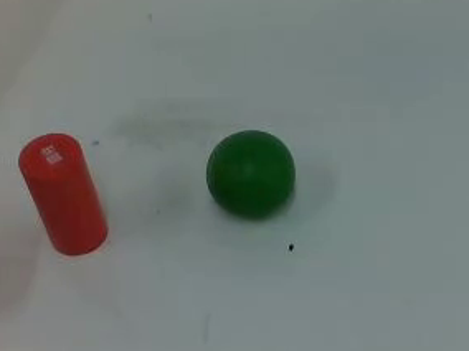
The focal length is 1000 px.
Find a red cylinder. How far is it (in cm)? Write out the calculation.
Pixel: (52, 162)
Edges: (37, 205), (92, 182)
Apparent size = sqrt((92 - 37)**2 + (205 - 182)**2) = 60 px
Physical size ~ 2.8 cm
Depth = focal length * physical size / apparent size = 1000 * 2.8 / 60 = 46.7 cm
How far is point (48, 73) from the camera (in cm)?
59.3
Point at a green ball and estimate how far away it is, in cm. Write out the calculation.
Pixel: (250, 163)
Edges: (207, 174), (294, 174)
Apparent size = 294 - 207 = 87 px
Physical size ~ 4.3 cm
Depth = focal length * physical size / apparent size = 1000 * 4.3 / 87 = 49.4 cm
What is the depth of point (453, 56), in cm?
58.9
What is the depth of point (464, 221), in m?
0.51
